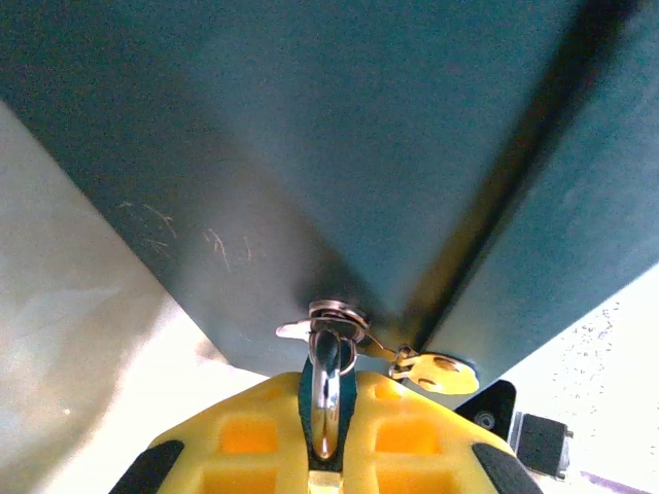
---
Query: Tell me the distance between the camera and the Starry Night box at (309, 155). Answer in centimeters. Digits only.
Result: 5
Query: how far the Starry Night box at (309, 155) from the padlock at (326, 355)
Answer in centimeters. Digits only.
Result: 4
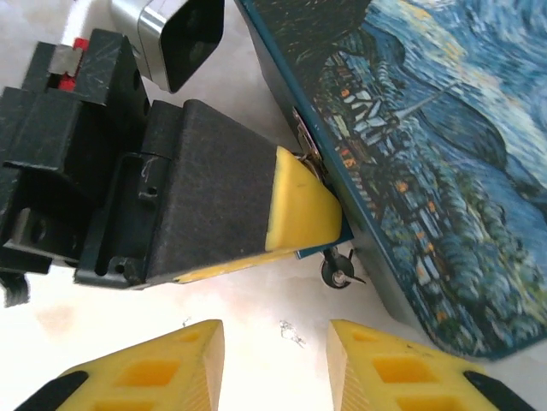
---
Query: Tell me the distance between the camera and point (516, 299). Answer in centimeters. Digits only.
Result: 9
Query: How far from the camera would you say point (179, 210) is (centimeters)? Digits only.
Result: 10
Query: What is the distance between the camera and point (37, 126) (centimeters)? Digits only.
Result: 8
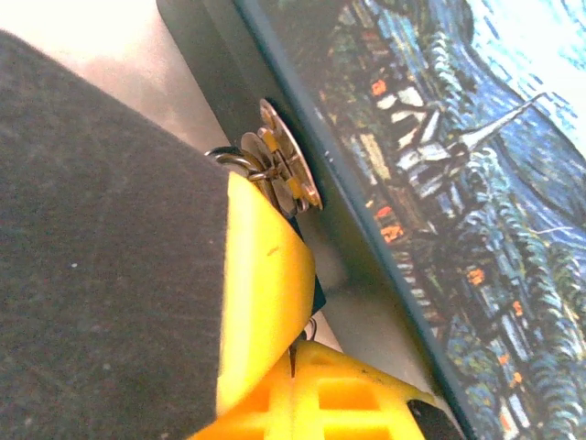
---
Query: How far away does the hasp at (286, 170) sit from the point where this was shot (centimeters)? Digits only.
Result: 7
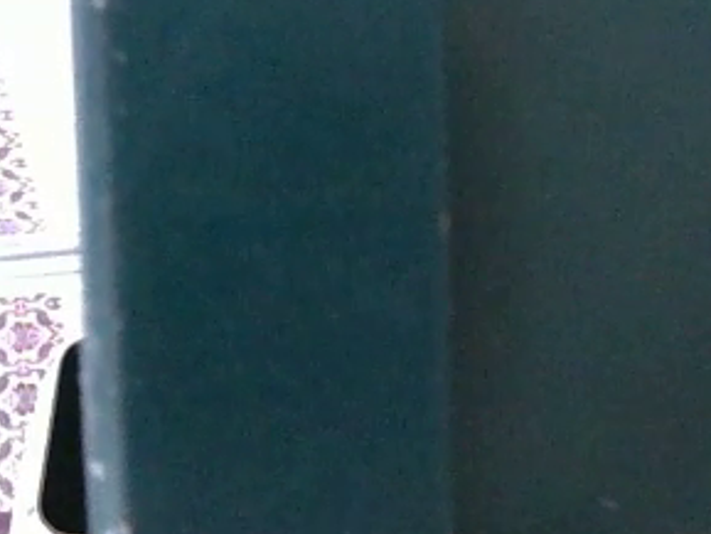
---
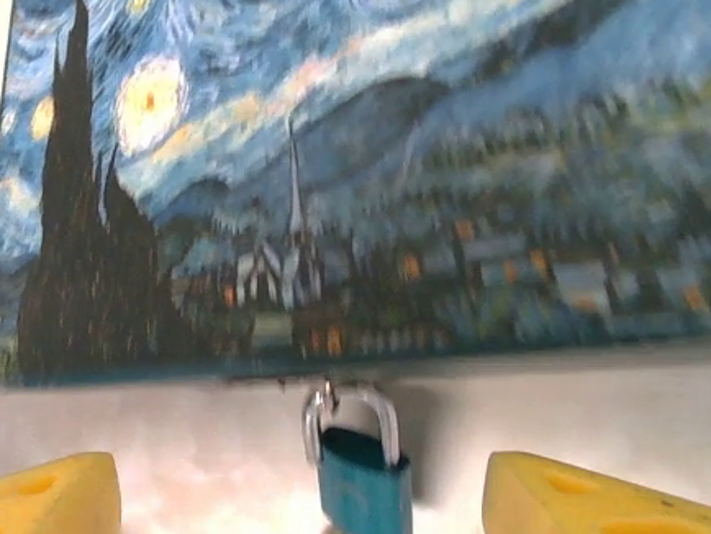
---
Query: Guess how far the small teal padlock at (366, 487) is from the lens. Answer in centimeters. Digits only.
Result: 15
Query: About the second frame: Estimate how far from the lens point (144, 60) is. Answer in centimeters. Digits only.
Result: 13
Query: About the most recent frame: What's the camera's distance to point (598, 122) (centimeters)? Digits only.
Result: 9
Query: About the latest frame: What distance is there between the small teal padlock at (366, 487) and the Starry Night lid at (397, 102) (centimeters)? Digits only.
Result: 9
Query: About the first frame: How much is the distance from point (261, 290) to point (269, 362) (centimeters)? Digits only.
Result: 5
